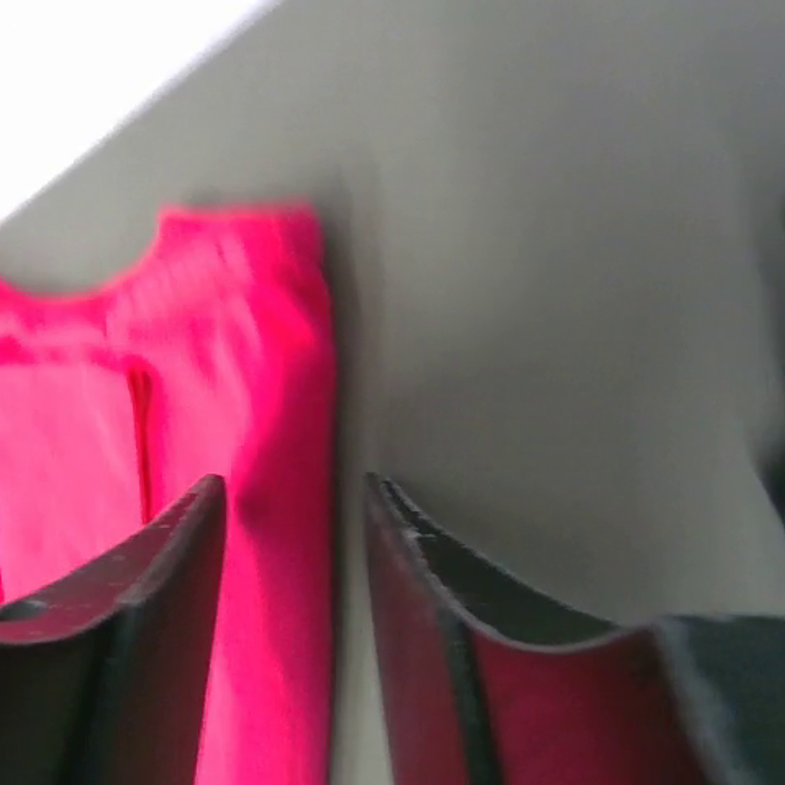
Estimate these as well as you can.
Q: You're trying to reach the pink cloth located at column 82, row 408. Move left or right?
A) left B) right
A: A
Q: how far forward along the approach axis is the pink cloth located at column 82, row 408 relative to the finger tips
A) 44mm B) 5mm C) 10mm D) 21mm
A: A
